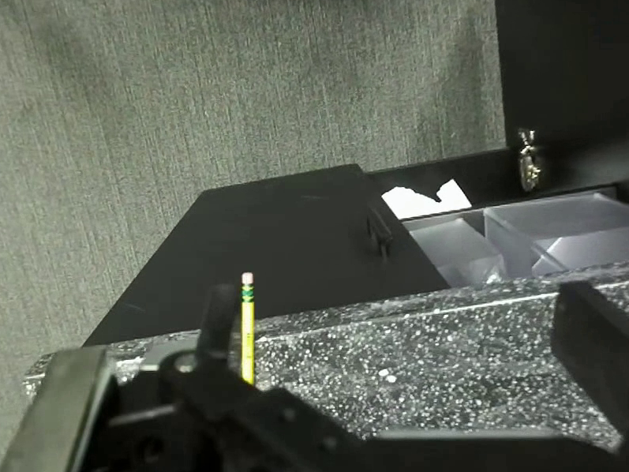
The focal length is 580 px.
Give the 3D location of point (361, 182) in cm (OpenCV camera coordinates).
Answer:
(7.5, -8.5, 93.0)

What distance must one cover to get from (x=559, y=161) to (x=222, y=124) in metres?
0.65

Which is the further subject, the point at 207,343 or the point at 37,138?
the point at 37,138

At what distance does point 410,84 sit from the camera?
3.883 ft

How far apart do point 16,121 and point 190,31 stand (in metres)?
0.41

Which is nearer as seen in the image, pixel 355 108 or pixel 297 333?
pixel 297 333

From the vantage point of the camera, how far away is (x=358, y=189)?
89.6 cm

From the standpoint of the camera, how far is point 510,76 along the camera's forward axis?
103.8 centimetres

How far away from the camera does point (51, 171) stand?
1216 millimetres

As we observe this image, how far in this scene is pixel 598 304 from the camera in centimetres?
14.7

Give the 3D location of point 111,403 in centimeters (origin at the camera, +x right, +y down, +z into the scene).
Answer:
(-3.5, 2.9, 9.9)

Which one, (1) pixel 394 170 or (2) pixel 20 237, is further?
(2) pixel 20 237

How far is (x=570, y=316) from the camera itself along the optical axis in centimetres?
15.6

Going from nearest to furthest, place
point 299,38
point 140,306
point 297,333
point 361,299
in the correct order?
point 297,333 < point 361,299 < point 140,306 < point 299,38

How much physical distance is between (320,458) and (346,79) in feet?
3.79

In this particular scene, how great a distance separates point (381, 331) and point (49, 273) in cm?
108.6

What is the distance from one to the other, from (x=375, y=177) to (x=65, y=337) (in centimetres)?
79.7

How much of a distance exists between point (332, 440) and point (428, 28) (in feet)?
3.88

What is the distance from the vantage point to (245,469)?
0.10 metres

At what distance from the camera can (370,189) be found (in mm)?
884

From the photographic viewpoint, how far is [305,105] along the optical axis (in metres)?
1.19

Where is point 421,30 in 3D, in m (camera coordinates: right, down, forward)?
(0.211, -0.406, 1.159)

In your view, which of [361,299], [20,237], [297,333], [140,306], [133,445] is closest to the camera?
[133,445]
